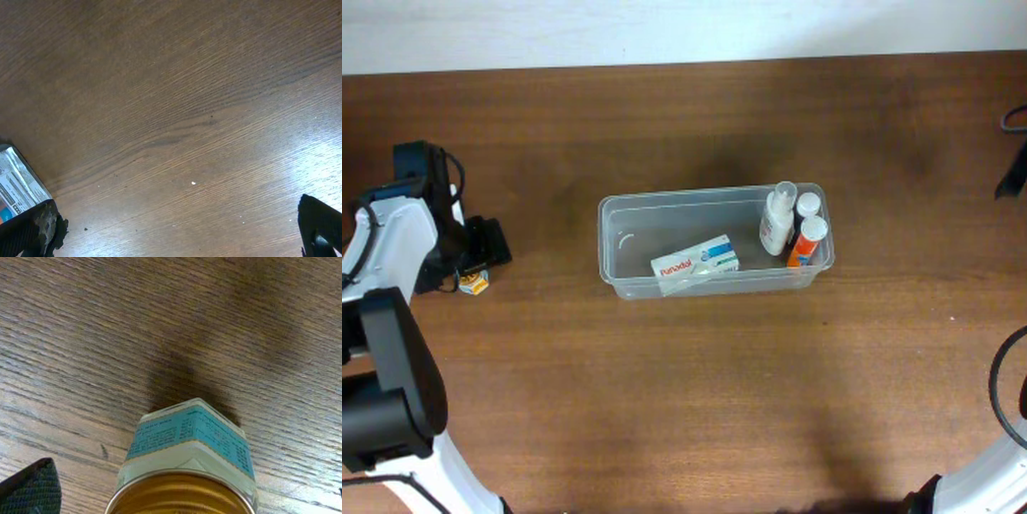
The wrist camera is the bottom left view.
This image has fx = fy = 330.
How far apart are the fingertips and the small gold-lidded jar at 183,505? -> 22 millimetres
